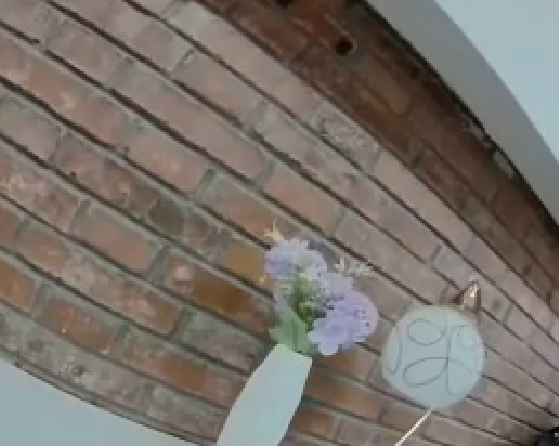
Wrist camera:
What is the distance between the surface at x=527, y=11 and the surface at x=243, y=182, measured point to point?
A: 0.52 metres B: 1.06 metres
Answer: A: 0.52 metres
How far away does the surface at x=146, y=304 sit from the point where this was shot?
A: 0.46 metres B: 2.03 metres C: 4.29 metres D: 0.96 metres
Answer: A: 0.46 metres
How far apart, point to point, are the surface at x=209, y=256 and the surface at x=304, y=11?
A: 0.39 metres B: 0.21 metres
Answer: A: 0.39 metres
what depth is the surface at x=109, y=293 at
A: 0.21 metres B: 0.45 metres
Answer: B: 0.45 metres
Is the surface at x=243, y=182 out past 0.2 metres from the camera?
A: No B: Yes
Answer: B: Yes
